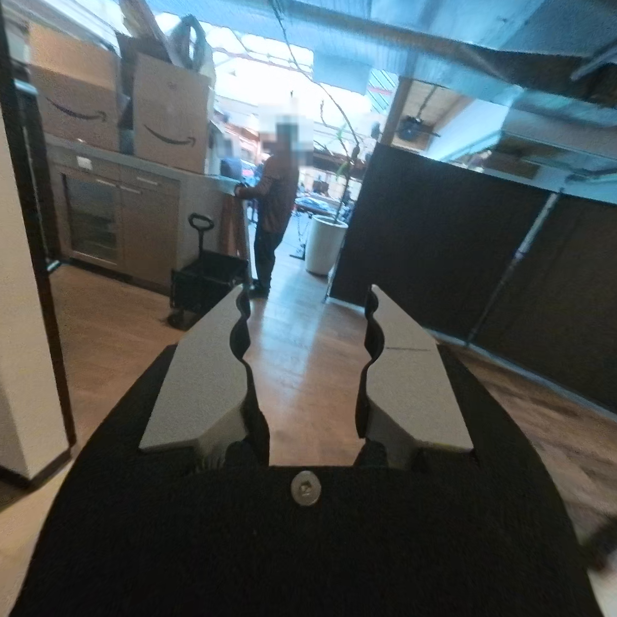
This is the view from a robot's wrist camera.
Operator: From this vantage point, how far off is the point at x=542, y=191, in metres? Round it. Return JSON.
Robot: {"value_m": 2.53}
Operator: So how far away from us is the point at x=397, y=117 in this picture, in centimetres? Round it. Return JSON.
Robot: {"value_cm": 332}
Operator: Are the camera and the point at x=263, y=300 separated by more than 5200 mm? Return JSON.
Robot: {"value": false}
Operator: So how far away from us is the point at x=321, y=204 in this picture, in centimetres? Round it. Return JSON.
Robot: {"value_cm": 442}
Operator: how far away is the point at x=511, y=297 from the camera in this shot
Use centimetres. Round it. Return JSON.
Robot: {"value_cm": 287}
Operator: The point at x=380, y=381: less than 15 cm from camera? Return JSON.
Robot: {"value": true}
